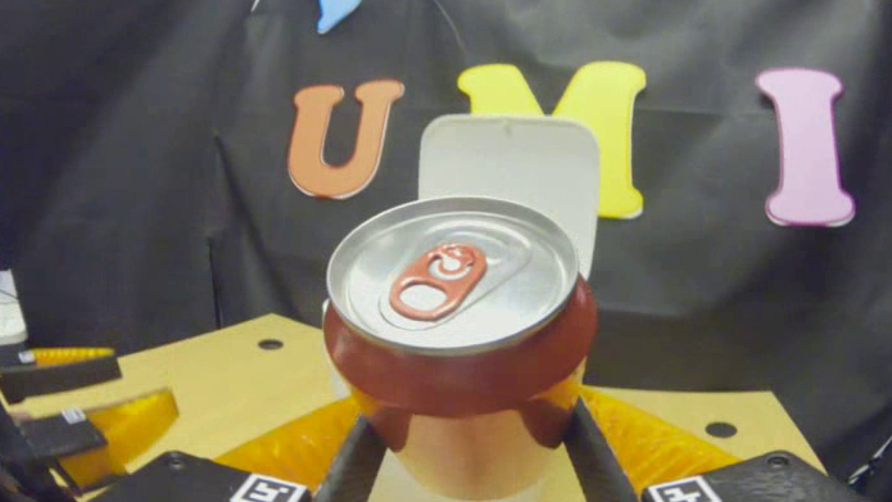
(1) Is the lid located at x=456, y=267 small enough across to fit a 0.03 metres opening?
Solution: No.
(2) Camera distance of the lid located at x=456, y=267, in metres?
Solution: About 0.088 metres.
